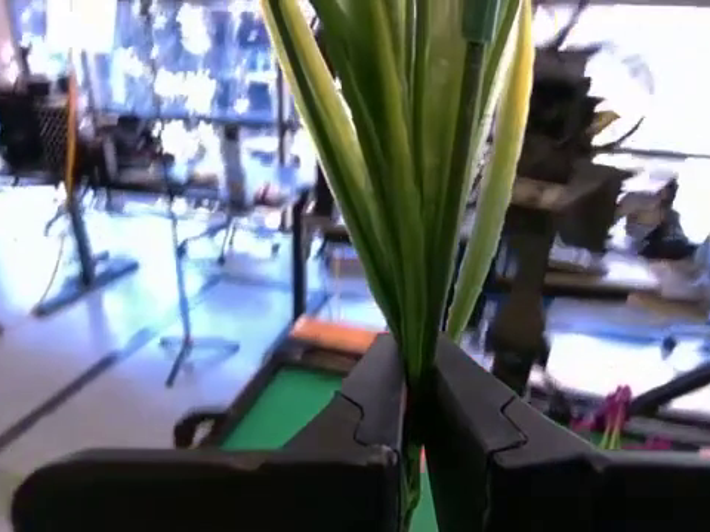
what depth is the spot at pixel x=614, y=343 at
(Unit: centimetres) 238.6 centimetres.
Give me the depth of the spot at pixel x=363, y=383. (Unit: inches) 3.0 inches.
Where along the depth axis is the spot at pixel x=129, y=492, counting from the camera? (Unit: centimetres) 3.5 centimetres.
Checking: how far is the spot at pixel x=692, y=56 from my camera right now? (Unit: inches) 107.5 inches.
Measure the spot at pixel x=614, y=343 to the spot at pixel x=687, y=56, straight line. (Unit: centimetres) 178.5 centimetres.
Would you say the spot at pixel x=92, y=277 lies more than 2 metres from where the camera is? Yes.
